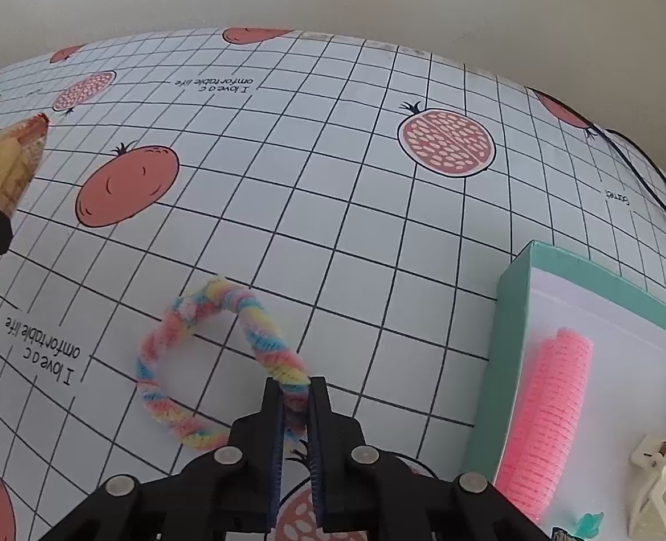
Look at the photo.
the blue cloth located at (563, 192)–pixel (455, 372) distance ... Not found.
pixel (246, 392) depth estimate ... 125 millimetres.
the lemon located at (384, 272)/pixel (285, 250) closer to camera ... No lemon in view.
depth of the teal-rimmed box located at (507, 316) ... 132 millimetres.
